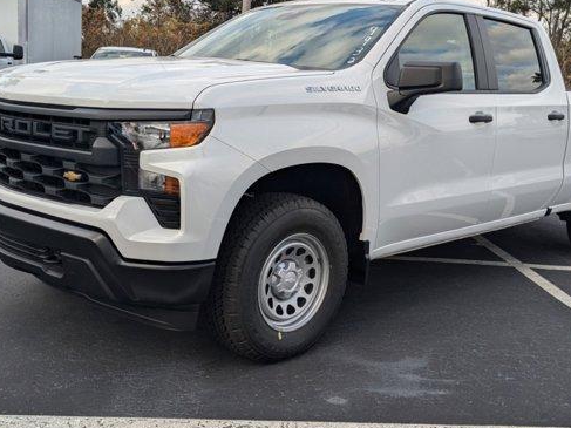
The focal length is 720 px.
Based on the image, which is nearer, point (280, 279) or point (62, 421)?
point (62, 421)

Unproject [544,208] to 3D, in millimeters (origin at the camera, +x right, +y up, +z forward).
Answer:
(1990, 45, 5482)

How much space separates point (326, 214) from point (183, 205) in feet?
2.92

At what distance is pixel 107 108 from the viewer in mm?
3131

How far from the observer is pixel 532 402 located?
338 cm

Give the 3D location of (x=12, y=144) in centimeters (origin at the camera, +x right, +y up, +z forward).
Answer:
(-132, 34, 352)

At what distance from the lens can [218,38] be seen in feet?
16.3

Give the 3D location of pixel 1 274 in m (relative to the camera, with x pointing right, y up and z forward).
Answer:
(-1.90, -0.41, 4.90)

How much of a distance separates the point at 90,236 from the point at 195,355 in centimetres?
96

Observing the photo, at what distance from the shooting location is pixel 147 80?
324 centimetres

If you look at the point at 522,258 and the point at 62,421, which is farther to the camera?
the point at 522,258

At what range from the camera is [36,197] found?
3.43 metres

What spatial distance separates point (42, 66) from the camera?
384 centimetres

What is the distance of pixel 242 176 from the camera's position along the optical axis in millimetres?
3234

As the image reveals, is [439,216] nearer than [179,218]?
No

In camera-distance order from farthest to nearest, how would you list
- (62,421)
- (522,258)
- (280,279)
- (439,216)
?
(522,258) → (439,216) → (280,279) → (62,421)

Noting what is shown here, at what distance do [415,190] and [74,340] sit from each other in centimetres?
207

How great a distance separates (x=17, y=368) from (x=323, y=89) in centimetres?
201

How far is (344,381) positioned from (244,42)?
2.29 metres

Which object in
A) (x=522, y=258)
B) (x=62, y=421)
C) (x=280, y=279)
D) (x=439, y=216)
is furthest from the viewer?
(x=522, y=258)

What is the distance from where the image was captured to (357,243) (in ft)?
13.2

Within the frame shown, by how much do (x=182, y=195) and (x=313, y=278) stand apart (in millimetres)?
1060

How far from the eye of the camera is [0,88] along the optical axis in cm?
365
